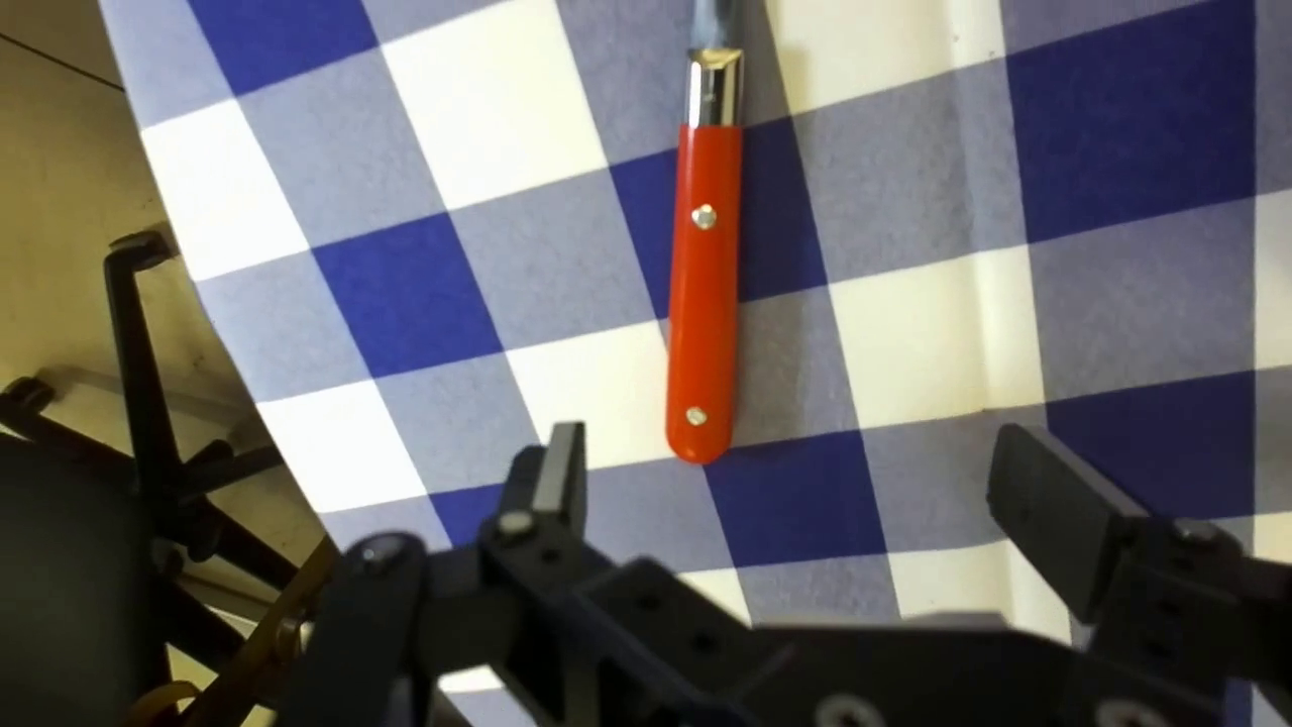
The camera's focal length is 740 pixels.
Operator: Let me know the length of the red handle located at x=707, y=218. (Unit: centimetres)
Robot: 8.8 centimetres.
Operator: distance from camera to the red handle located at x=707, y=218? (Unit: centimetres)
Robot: 17.0 centimetres.
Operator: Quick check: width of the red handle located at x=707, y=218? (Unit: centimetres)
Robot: 1.6 centimetres.
